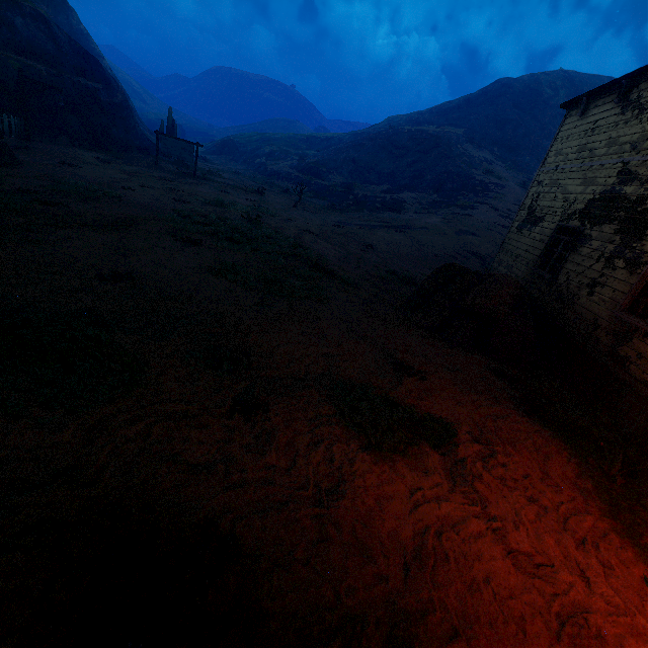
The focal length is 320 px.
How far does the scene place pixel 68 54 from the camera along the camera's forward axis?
22.1 meters

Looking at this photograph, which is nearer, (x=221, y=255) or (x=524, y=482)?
(x=524, y=482)

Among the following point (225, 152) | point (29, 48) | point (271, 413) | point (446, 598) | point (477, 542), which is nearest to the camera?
point (446, 598)

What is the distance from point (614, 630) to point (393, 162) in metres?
41.2

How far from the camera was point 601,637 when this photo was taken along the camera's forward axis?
279 centimetres

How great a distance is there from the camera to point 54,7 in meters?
32.3

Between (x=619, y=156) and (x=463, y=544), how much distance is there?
10.1m

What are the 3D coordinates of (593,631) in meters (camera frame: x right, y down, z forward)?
(2.33, 2.65, 2.80)

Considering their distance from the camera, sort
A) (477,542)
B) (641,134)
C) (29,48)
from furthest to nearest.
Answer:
(29,48) > (641,134) > (477,542)

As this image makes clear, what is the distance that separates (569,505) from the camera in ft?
13.3

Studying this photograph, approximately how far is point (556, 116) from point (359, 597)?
56.3m

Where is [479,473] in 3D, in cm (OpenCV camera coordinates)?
(200, 192, 416)

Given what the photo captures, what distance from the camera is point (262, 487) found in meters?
3.14

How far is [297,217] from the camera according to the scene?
19.1 m

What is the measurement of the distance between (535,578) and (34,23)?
112ft

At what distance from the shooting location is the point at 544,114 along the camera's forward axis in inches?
1622

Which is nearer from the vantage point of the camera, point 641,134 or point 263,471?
point 263,471

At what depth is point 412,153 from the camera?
120 ft

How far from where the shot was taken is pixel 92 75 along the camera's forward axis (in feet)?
76.5

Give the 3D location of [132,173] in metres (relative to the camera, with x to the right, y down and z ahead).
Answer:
(-10.04, -7.87, 16.95)

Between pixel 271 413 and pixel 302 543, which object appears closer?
pixel 302 543

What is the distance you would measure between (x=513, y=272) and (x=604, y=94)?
5.53m

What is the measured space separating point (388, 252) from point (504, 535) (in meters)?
14.6
